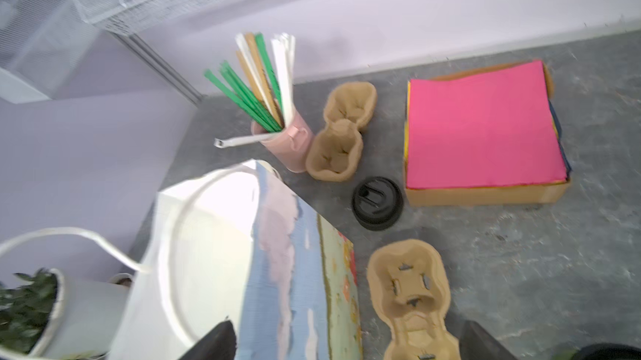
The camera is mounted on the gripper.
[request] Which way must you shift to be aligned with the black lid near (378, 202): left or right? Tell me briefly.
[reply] The black lid near (378, 202)? right.
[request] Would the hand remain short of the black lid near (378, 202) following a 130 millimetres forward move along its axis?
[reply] yes
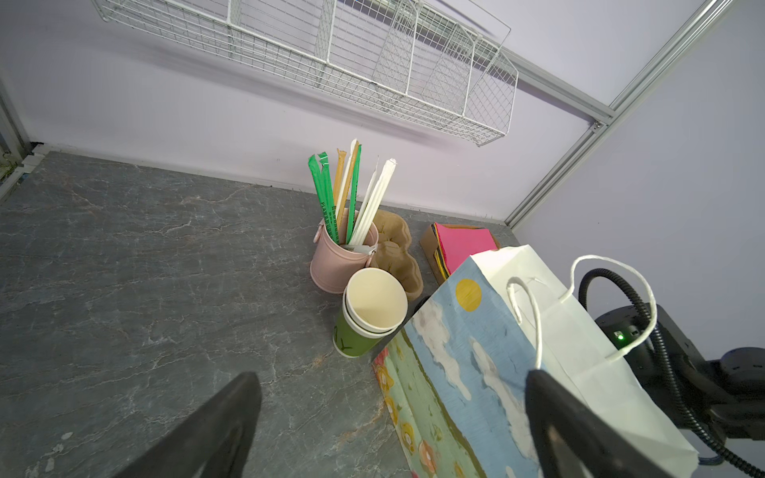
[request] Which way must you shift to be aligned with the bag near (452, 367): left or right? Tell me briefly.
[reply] The bag? right.
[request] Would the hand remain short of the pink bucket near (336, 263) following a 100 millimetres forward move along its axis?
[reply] yes
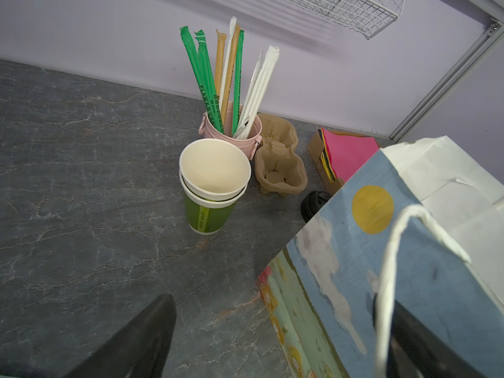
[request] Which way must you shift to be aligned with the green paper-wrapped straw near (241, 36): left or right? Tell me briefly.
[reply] The green paper-wrapped straw near (241, 36)? left.
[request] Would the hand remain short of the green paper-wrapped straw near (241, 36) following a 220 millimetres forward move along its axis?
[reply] yes
